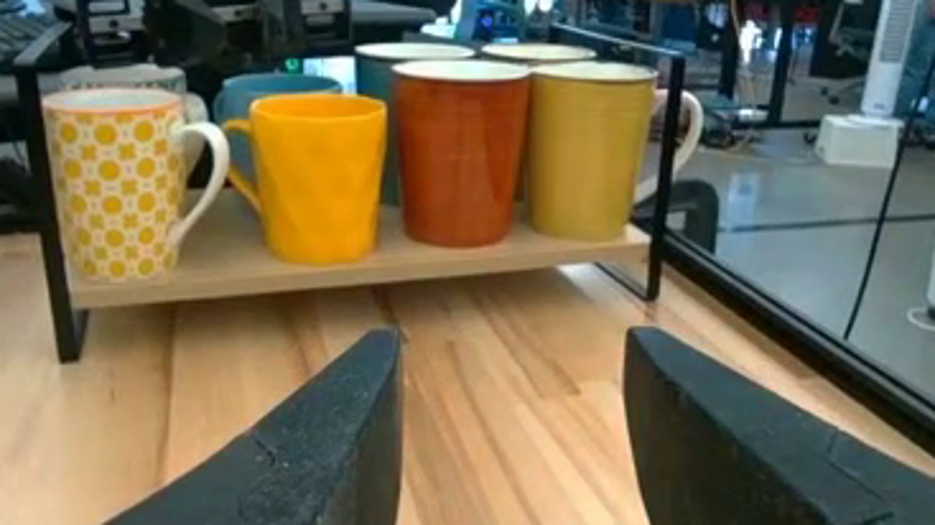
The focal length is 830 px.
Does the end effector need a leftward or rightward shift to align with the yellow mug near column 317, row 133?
Left
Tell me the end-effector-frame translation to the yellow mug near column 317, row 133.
Left by 8.9 centimeters, then down by 7.5 centimeters, then forward by 39.2 centimeters
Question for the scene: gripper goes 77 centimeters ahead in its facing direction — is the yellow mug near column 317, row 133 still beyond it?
No
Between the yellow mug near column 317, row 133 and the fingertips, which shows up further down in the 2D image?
The fingertips
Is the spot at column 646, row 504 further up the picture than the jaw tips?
No
